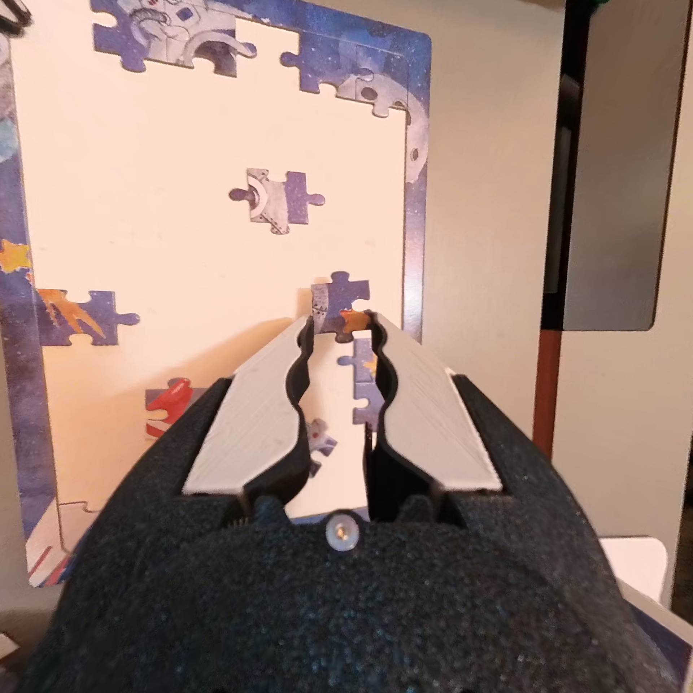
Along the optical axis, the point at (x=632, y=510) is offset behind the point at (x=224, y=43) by 4.3 inches.
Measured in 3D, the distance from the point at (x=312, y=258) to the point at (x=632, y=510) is 13.5 inches.
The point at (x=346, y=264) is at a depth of 6.8 inches.
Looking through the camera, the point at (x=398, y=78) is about 6.7 inches away.
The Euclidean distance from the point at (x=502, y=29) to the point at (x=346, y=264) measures 7.0 inches.
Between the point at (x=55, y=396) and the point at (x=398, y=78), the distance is 9.9 inches.
